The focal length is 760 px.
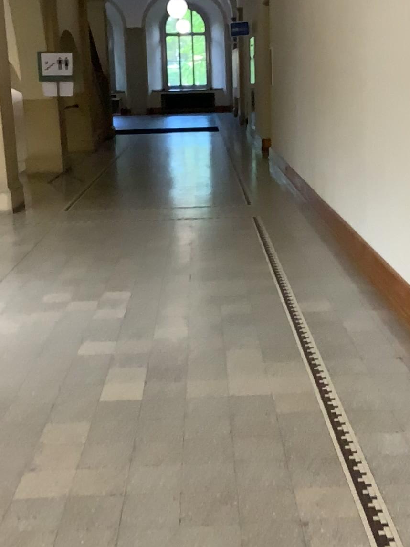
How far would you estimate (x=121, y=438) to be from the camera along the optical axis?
10.4 feet

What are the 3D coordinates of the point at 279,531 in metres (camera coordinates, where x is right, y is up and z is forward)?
(0.24, -0.83, 2.53)

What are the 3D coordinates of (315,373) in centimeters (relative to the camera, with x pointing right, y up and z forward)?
(54, -49, 377)

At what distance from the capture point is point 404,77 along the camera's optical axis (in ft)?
14.1

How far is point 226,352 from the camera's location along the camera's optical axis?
4.10 metres

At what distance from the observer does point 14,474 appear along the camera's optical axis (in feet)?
9.61

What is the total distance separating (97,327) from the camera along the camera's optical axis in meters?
4.53

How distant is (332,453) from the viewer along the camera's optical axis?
3.02 m

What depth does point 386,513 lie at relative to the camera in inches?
102

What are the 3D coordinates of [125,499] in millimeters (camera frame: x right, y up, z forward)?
(-278, -790, 2745)

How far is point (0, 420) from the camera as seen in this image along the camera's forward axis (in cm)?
338

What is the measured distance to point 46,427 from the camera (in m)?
3.30
